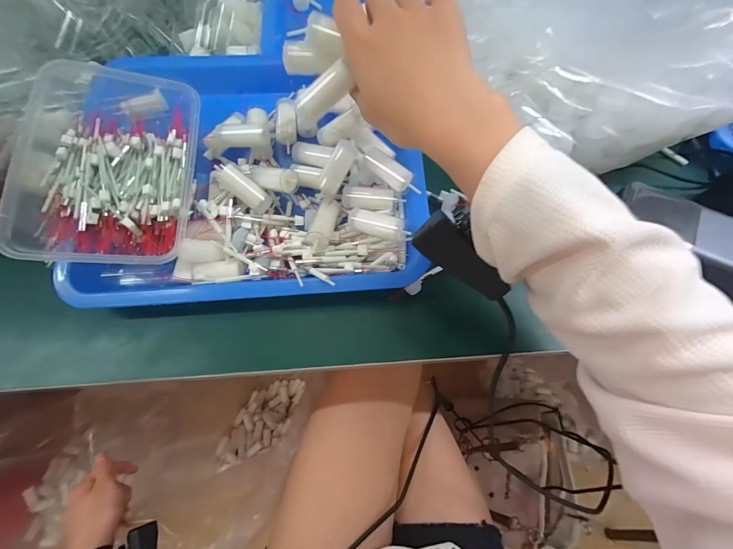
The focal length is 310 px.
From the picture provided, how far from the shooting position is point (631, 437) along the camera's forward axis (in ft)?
0.503

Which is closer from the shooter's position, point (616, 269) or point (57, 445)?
point (616, 269)

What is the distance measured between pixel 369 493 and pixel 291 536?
0.096 metres

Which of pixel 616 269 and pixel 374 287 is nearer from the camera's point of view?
pixel 616 269

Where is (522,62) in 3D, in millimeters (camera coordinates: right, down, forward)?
(141, -191, 279)

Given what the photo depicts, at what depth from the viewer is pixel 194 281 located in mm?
269

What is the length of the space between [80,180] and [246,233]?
0.133m

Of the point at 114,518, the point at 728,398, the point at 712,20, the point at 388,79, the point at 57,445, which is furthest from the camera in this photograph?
the point at 57,445

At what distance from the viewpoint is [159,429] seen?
2.772ft

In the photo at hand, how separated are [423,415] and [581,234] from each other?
0.352m

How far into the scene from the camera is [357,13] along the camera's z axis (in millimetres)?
201

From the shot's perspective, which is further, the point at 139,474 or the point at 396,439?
the point at 139,474

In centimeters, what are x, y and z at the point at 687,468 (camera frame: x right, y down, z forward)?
(13.8, 8.4, 13.3)

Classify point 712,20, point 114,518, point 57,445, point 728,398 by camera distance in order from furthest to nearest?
point 57,445 → point 114,518 → point 712,20 → point 728,398

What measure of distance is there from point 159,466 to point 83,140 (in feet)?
2.908

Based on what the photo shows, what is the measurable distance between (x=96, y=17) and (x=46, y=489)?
1040mm

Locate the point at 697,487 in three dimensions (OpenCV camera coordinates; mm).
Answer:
(139, 89, 130)

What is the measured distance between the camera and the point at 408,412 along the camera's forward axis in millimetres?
415

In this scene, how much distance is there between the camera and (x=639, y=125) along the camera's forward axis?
0.873 ft

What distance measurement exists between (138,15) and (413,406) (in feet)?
2.214

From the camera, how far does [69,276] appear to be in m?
0.271

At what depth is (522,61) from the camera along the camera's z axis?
279 mm

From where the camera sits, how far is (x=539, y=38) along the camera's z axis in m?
0.274
